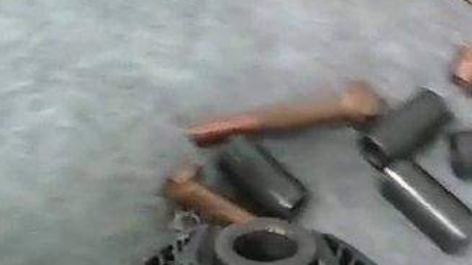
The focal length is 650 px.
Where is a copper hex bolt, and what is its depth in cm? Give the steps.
Location: (356, 105)
Edges: (198, 145), (378, 97)
Apparent size = √((378 − 198)² + (145 − 97)²) = 186 px
Physical size ≈ 7.3 cm
Depth = focal length × physical size ÷ apparent size = 650 × 7.3 ÷ 186 = 25.5 cm
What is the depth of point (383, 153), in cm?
23.9
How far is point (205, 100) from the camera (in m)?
0.266
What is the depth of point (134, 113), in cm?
26.2
